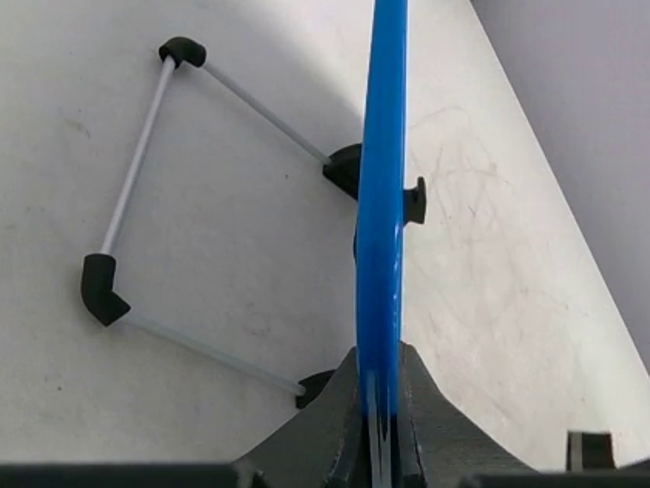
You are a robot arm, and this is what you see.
Which is closer: point (178,447), point (253,30)?

Point (178,447) is closest.

Which is closer: point (20,274), point (270,470)?

Point (270,470) is closest.

Which is closer: point (379,229), point (16,419)?

Point (379,229) is closest.

